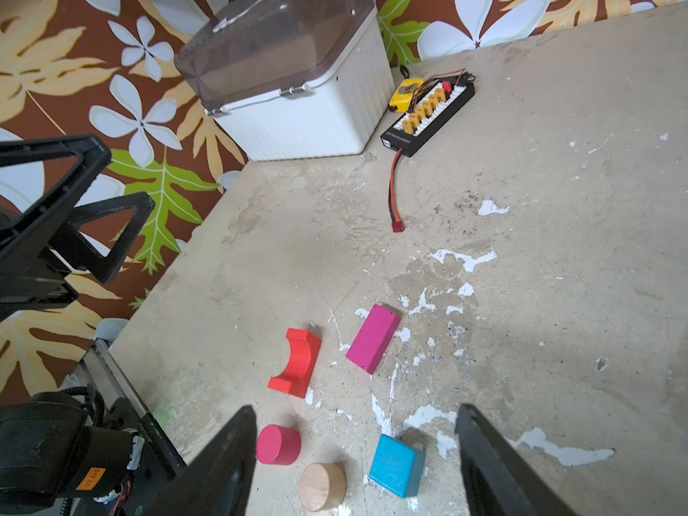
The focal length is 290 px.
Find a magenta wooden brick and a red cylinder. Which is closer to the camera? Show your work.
Magenta wooden brick: at (379, 327), depth ≈ 29.5 cm
Red cylinder: at (279, 439), depth ≈ 26.7 cm
Depths: 26.7 < 29.5
Closer to the camera: red cylinder
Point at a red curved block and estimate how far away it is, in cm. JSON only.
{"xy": [291, 382], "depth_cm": 29.5}
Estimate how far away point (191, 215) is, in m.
0.662
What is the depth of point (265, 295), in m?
0.419
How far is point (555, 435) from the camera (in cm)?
20.5
